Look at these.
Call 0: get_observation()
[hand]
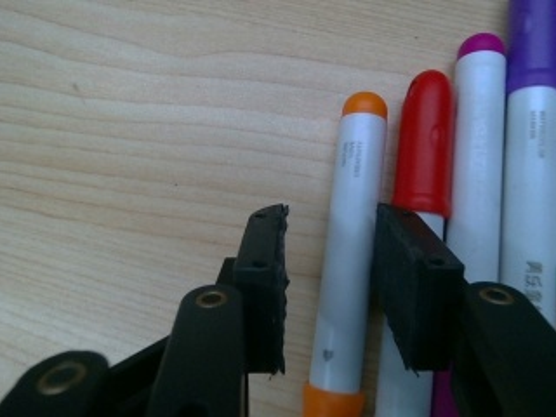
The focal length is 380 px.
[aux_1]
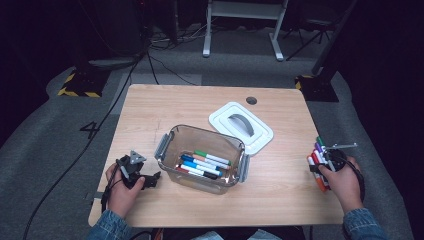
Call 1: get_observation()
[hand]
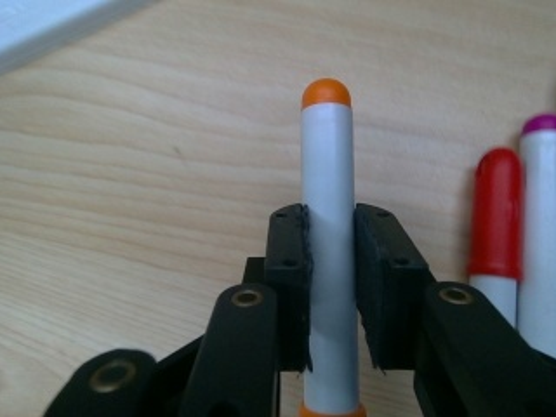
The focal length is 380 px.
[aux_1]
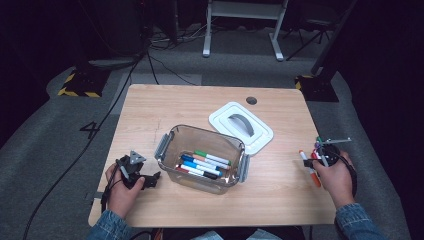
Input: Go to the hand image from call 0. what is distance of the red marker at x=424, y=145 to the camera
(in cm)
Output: 11.1 centimetres.
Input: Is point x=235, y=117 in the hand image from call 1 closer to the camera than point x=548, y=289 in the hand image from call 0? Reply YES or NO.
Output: NO.
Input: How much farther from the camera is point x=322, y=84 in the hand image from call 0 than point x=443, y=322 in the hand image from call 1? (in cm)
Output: 7.2 centimetres.
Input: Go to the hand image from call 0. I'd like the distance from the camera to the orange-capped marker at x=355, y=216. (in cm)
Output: 10.7 centimetres.
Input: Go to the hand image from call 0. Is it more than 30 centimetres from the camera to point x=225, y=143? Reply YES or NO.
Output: NO.
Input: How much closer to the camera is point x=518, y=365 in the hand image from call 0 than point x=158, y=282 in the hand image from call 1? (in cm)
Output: 9.7 centimetres.
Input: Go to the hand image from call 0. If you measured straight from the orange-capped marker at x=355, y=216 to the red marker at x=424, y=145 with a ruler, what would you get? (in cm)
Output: 3.1 centimetres.
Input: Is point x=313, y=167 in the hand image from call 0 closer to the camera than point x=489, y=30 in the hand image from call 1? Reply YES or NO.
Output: YES.
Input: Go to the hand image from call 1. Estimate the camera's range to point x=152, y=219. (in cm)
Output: 15.4 centimetres.
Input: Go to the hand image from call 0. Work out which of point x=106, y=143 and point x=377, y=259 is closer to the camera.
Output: Point x=377, y=259.
